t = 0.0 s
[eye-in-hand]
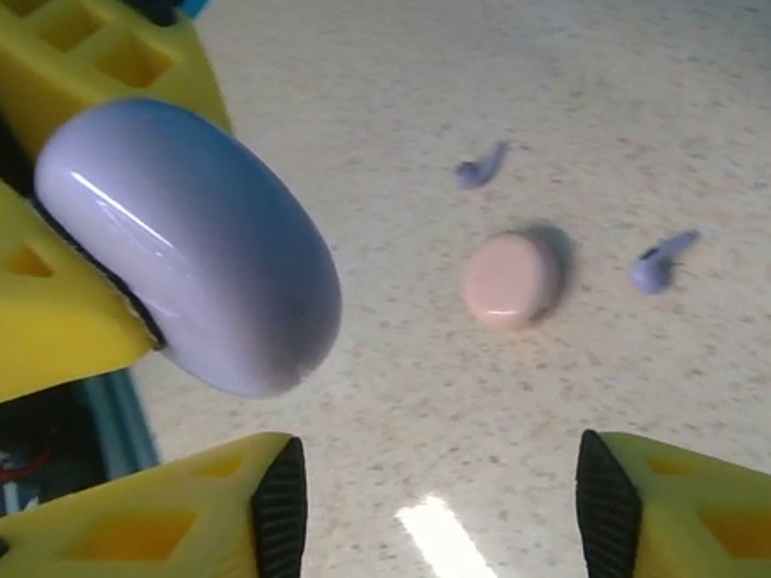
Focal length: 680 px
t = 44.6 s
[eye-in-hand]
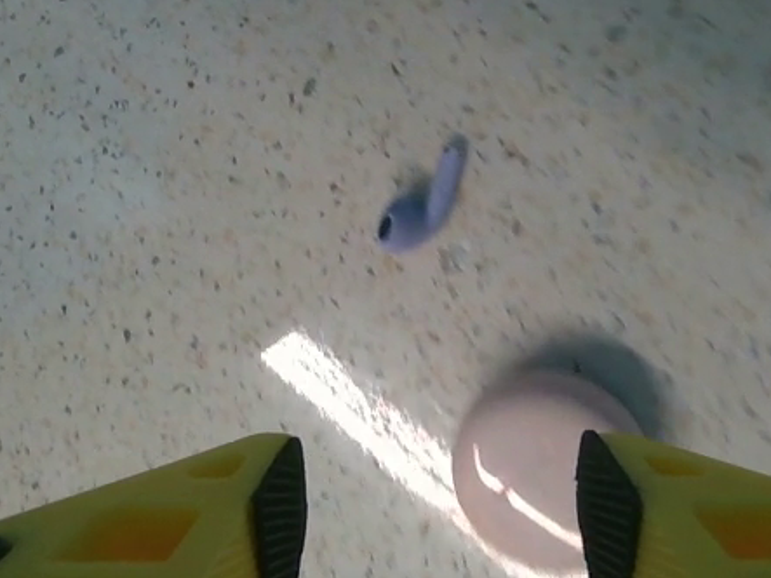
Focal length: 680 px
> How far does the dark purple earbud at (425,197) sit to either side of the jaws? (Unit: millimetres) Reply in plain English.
Maybe 3 millimeters to the left.
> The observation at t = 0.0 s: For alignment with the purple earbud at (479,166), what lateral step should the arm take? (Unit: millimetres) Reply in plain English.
Probably 25 millimeters to the right.
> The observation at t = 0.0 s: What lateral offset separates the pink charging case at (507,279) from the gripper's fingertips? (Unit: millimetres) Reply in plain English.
That's 34 millimeters to the right.
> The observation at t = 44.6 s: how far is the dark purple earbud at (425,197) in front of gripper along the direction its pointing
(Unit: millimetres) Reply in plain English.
I'd say 101 millimeters.
